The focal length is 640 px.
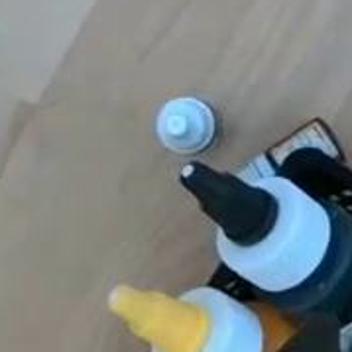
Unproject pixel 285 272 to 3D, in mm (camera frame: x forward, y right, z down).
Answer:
(146, 25, 22)

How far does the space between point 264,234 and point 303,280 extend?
0.051ft

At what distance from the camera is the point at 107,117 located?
23.2 centimetres

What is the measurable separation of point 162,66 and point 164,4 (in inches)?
0.80

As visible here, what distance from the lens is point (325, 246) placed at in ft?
0.483

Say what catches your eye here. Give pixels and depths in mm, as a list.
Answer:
- bottles [254, 258]: 146 mm

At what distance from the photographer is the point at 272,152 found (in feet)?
0.721

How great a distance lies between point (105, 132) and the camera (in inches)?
9.15

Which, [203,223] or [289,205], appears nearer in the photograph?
[289,205]

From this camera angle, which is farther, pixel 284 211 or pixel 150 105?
pixel 150 105

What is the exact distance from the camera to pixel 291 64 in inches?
8.74

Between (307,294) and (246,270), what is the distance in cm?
1.6

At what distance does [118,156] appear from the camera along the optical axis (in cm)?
23.2

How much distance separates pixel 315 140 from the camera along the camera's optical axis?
0.213 metres

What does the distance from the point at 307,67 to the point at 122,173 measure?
0.243ft

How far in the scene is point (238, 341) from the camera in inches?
6.04

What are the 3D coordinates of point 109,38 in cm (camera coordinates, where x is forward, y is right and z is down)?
(23.0, -2.1, -4.6)
